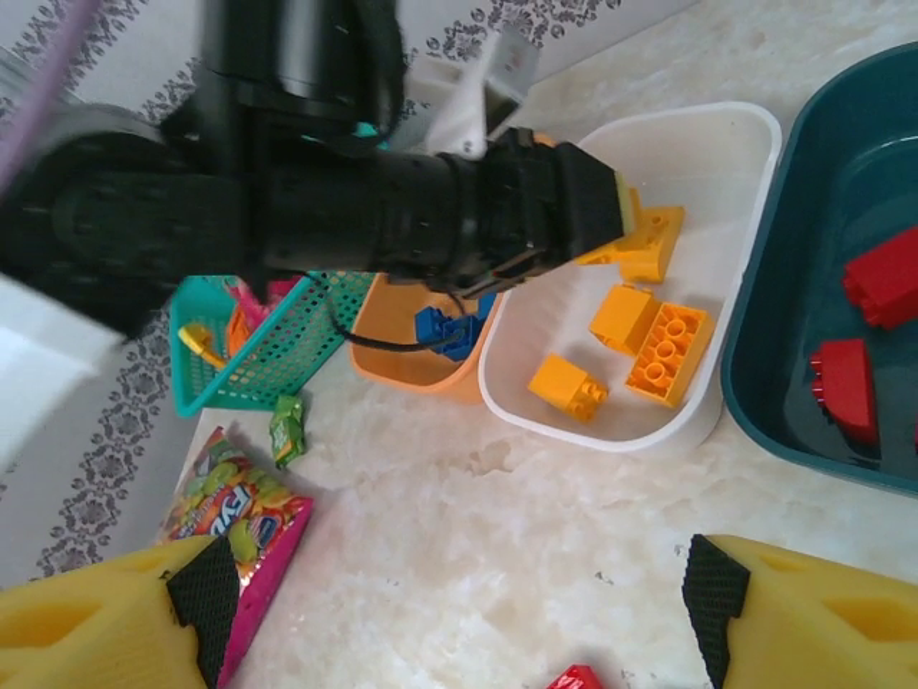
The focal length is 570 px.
Is the separation between the white bowl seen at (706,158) and the tool tip below 90 cm? True or false? True
Is the separation between the red lego seen at (842,386) and the tool tip below 12 cm? True or false? False
Is the separation between the orange-yellow brick seen at (562,383) and the tool tip below 60 cm? True or false? True
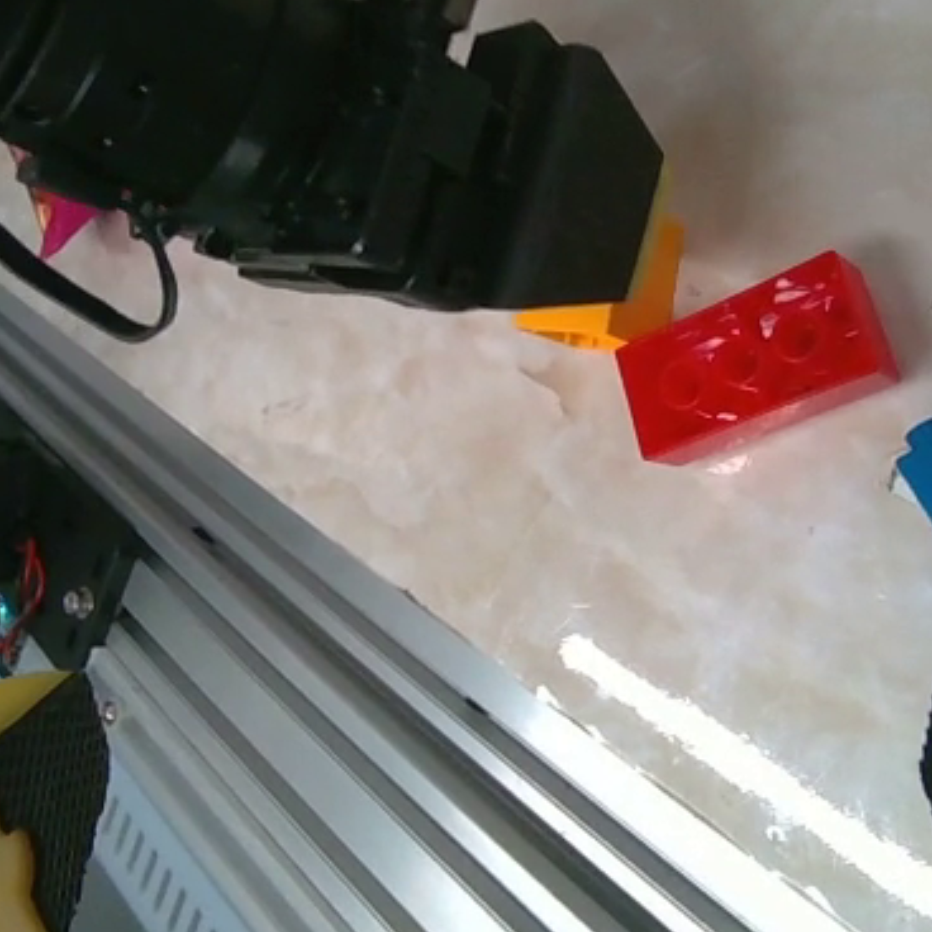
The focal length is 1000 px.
Is the separation between the red lego and the tool tip below 8 cm? True or false? False
